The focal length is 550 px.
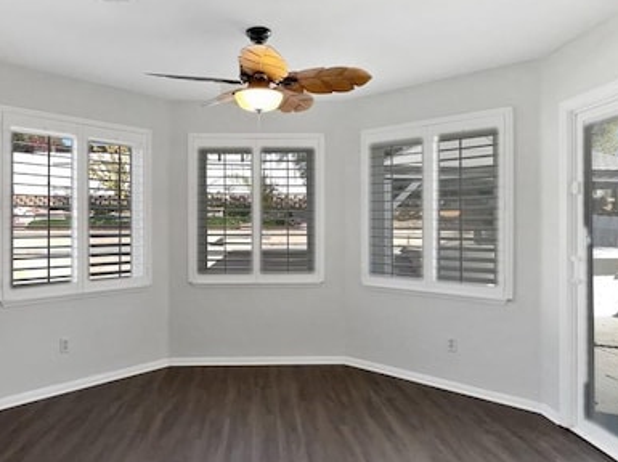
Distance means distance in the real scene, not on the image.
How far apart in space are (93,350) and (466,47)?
3975mm

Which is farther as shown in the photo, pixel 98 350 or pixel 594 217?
pixel 98 350

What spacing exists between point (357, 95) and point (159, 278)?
8.66ft

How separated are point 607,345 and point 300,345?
2.96 metres

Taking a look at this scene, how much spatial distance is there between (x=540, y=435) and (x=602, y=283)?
1.10 meters

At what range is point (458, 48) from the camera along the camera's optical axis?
410 cm

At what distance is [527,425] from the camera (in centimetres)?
383

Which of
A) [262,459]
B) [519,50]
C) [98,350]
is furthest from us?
[98,350]

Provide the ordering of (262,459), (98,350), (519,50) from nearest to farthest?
(262,459), (519,50), (98,350)

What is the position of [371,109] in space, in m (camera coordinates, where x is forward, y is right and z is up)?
(5.51, 0.60, 1.16)

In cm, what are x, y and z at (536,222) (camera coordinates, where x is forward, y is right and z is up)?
(434, 177, 6)

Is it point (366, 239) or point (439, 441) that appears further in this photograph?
point (366, 239)

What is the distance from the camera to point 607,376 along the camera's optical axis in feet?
11.5

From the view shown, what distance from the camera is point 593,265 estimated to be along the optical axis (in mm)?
3689

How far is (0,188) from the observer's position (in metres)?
4.35

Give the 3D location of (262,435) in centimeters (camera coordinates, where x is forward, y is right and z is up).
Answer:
(364, -32, -139)

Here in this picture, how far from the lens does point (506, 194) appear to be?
14.8 feet

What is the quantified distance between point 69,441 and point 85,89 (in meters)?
3.02

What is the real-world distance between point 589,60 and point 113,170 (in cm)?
395

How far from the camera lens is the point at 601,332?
11.7 feet

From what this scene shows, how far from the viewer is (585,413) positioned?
367cm

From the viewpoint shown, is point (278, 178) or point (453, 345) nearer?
point (453, 345)

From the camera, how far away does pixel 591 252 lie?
3.71 meters
